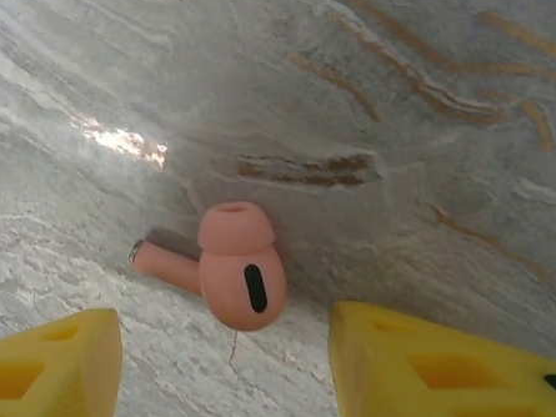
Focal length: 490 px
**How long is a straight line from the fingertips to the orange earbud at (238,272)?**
The distance from the fingertips to the orange earbud at (238,272) is 18 mm.

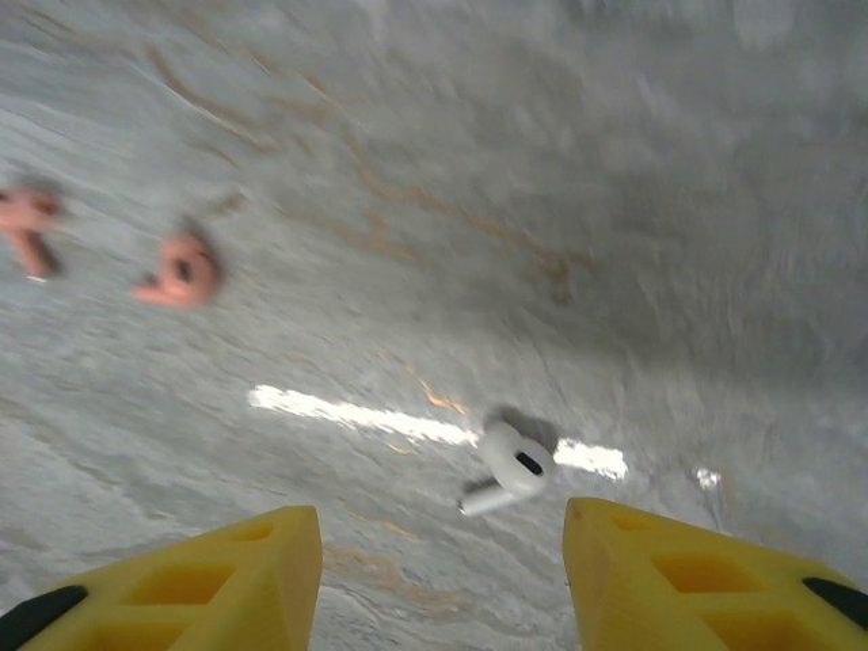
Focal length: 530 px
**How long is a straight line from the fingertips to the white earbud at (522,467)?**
The distance from the fingertips to the white earbud at (522,467) is 49 mm.

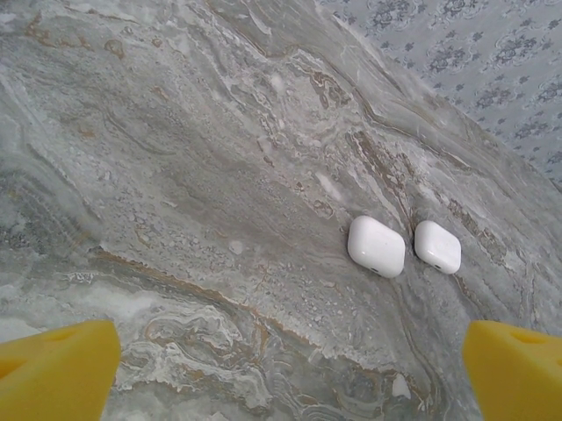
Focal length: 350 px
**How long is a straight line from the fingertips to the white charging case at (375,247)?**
The distance from the fingertips to the white charging case at (375,247) is 213 mm.

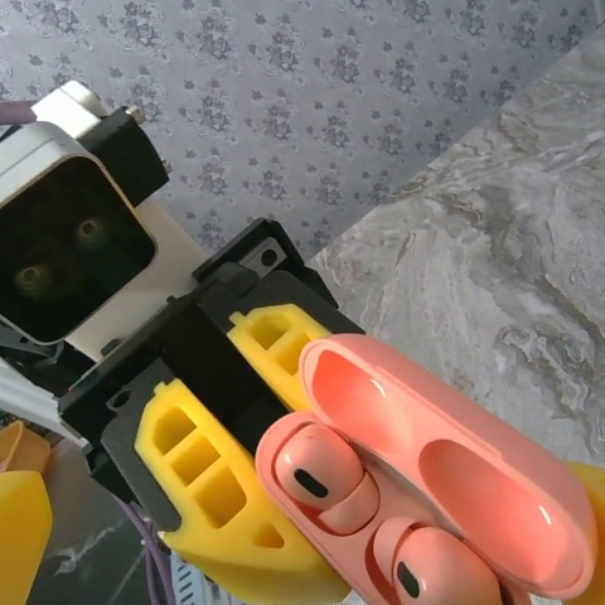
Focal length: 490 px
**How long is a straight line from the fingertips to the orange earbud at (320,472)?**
The distance from the fingertips to the orange earbud at (320,472) is 7 mm.

